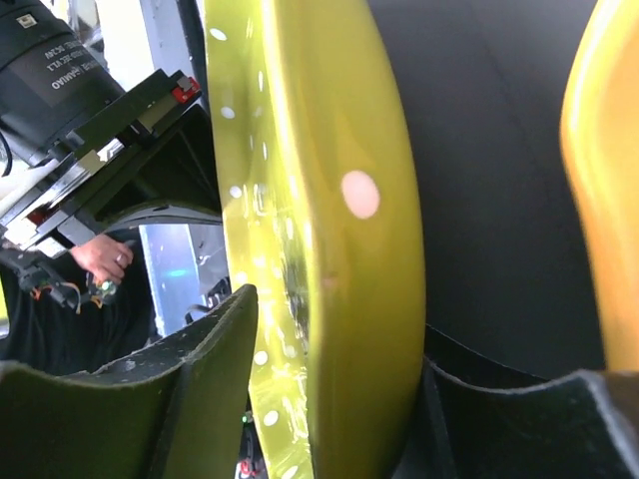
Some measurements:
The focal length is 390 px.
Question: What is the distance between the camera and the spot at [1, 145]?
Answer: That's 0.167 m.

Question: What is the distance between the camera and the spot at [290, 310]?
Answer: That's 0.189 m.

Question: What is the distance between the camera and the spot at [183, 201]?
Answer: That's 0.205 m.

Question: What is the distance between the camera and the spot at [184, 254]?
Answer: That's 0.438 m.

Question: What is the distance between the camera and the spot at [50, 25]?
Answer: That's 0.160 m.

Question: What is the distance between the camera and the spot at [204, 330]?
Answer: That's 0.099 m.

